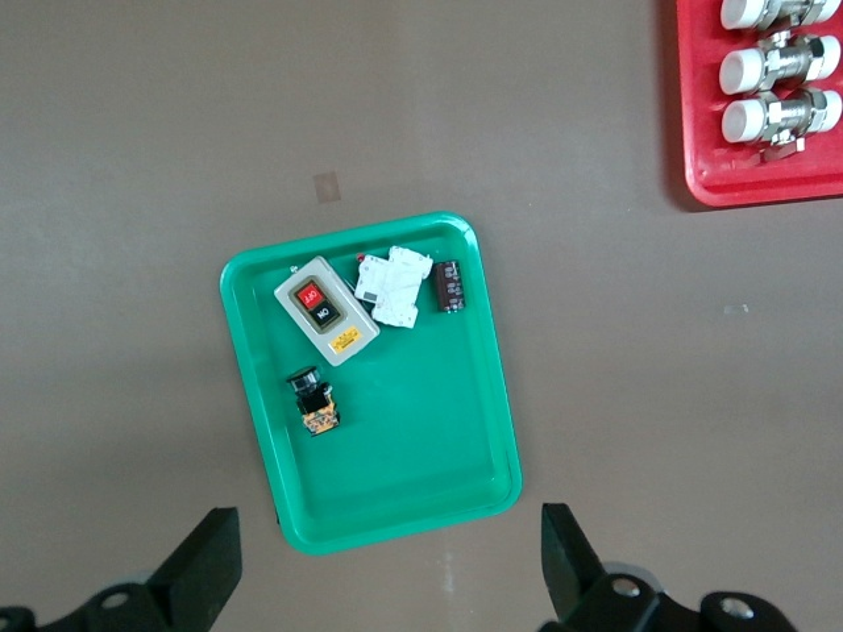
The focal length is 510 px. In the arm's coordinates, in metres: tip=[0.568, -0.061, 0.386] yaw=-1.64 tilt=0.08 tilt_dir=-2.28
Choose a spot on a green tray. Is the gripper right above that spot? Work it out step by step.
Green tray: at (419, 457)
Spot straight below the gripper: (393, 331)
Gap right in the picture ~ 0.025 m
Gap up in the picture ~ -0.143 m
Picture right, in the arm's axes = (cos(yaw), sin(yaw)) = (cos(-1.64), sin(-1.64)) = (-0.069, -0.998)
Picture up, in the arm's axes = (-sin(yaw), cos(yaw)) = (0.998, -0.069)
Move = gap right * picture right + gap up * picture up = 0.025 * (-0.069, -0.998) + (-0.143) * (0.998, -0.069) = (-0.144, -0.015) m
Target = tip + move = (0.568, -0.061) + (-0.144, -0.015) = (0.424, -0.076) m
Length of the move = sqrt((-0.144)**2 + (-0.015)**2) = 0.145 m
Lined up (within 0.02 m)? 0.145 >= 0.02, so no
